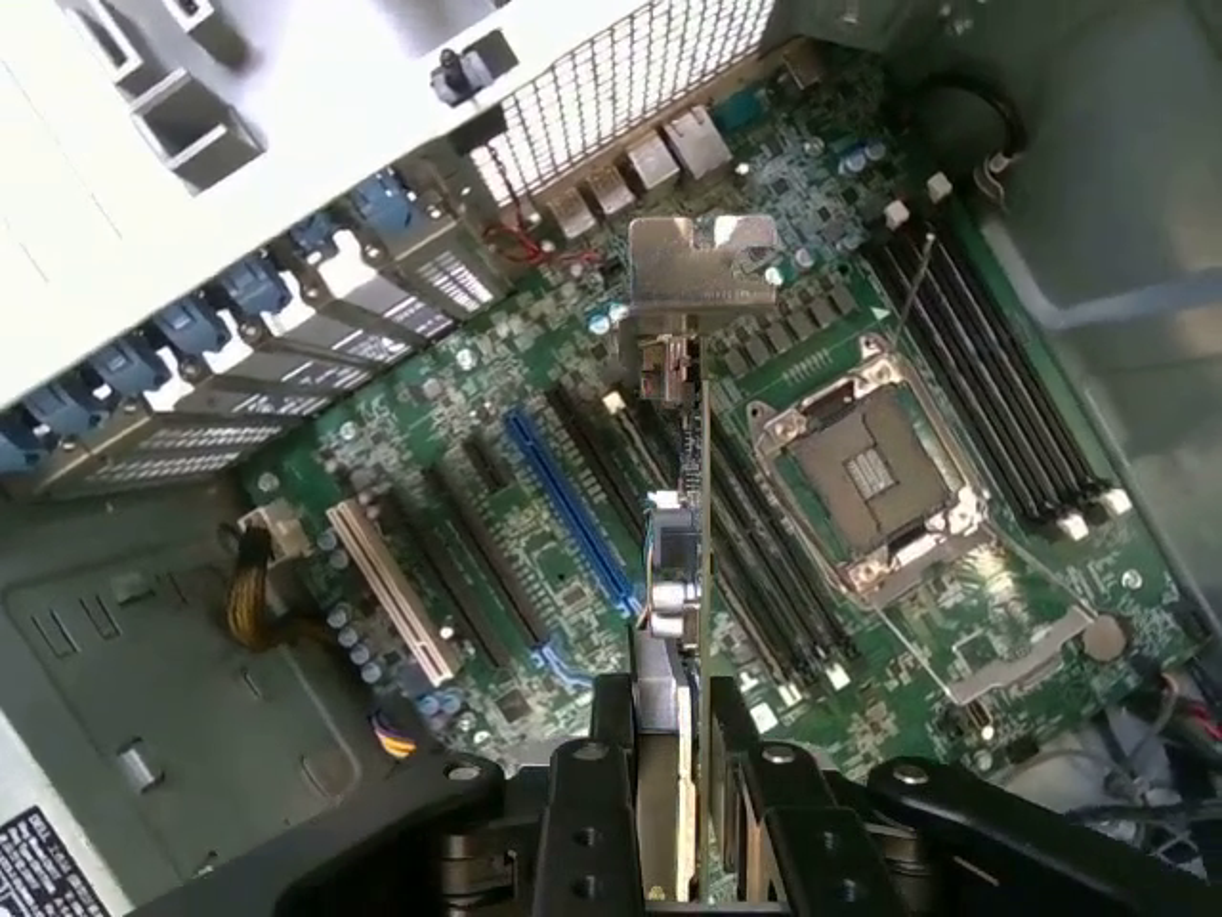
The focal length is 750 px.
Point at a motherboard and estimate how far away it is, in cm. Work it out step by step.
Position in the image: (944, 583)
Edge pixels: (413, 700), (1034, 332)
Apparent size = sqrt((1034 - 413)^2 + (700 - 332)^2) = 722 px
Real size ≈ 30.4 cm
Depth = focal length * real size / apparent size = 750 * 30.4 / 722 = 31.6 cm
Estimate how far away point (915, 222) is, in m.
0.306
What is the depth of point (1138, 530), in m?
0.317
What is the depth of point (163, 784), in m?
0.207
